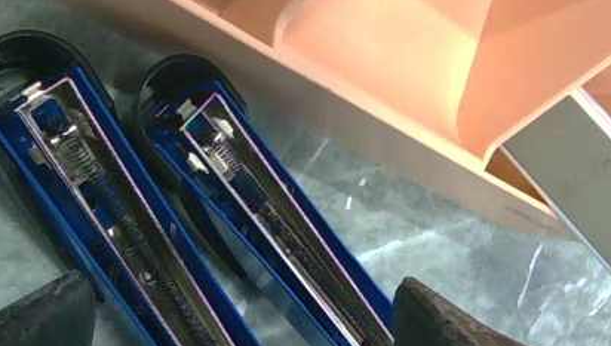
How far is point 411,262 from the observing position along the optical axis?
0.773 feet

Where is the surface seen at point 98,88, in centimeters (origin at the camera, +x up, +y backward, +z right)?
(1.9, -14.2, -4.7)

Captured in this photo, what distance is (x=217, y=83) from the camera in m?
0.154

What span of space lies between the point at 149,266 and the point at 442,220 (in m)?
0.129

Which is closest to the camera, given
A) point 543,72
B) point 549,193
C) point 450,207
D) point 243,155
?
point 243,155

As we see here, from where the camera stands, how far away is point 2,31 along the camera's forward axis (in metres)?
0.147

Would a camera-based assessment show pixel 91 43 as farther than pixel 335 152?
No

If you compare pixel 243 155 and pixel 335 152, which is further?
pixel 335 152

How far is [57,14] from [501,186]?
13.4 cm

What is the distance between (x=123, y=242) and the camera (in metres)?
0.147

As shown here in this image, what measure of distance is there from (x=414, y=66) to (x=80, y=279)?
112mm

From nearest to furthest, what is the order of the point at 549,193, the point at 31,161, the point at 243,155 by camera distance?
the point at 31,161 < the point at 243,155 < the point at 549,193

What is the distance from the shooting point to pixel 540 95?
0.600 ft

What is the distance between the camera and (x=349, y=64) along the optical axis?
0.177 metres

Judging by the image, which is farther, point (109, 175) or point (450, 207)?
point (450, 207)

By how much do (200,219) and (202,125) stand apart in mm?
29

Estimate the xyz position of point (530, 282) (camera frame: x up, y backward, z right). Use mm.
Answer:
(-48, -281, 97)

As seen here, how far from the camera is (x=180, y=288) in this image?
0.509 feet

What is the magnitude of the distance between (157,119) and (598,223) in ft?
0.454

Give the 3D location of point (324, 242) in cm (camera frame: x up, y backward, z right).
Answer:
(-1.9, -17.5, 0.5)

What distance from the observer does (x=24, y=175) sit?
0.446 feet

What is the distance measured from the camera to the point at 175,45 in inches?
6.22

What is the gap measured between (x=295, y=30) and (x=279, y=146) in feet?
0.138
